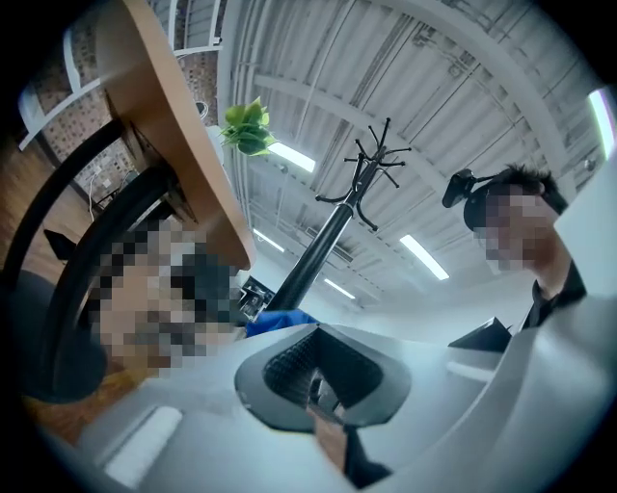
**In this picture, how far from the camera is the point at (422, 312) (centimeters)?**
297.5

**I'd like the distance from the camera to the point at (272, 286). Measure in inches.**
196.8

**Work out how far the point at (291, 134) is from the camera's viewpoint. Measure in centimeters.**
212.3

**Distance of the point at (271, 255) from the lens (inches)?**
209.4

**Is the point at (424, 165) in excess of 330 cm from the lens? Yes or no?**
no

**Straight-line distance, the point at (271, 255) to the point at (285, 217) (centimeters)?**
182.5

